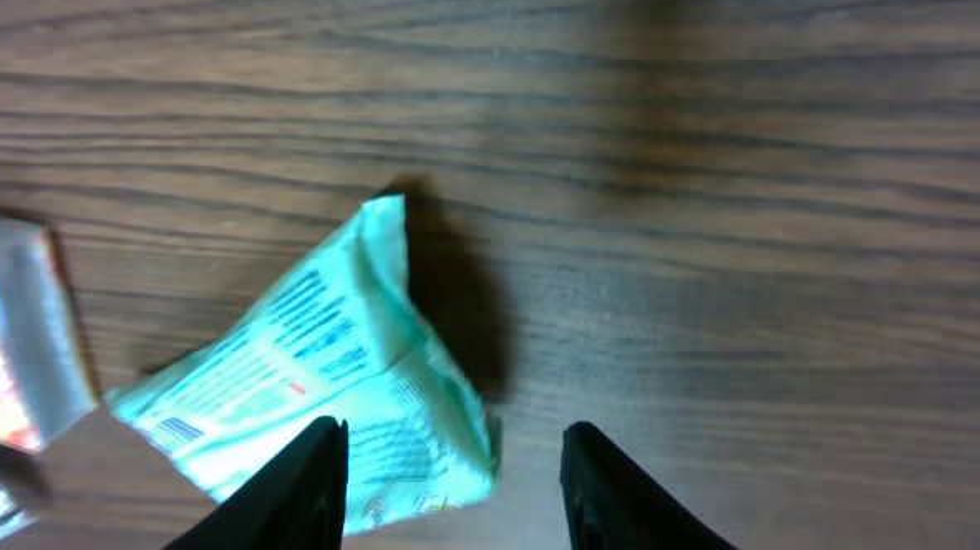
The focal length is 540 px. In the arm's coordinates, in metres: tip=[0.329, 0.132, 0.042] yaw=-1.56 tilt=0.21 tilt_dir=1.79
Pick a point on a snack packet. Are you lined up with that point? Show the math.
Snack packet: at (12, 391)
Spot straight below the gripper: (498, 299)
Error right in the image ≈ -0.146 m
Error up in the image ≈ -0.038 m
Image right, in the arm's axes = (cos(yaw), sin(yaw)) = (cos(-1.56), sin(-1.56)) = (0.011, -1.000)
Image up, in the arm's axes = (-sin(yaw), cos(yaw)) = (1.000, 0.011)
Move = error right * image right + error up * image up = -0.146 * (0.011, -1.000) + (-0.038) * (1.000, 0.011) = (-0.040, 0.146) m
Target = tip + move = (0.329, 0.132) + (-0.040, 0.146) = (0.289, 0.278) m
Length of the move = sqrt((-0.040)^2 + 0.146^2) = 0.151 m
Lined up (within 0.02 m)? 0.151 >= 0.02, so no
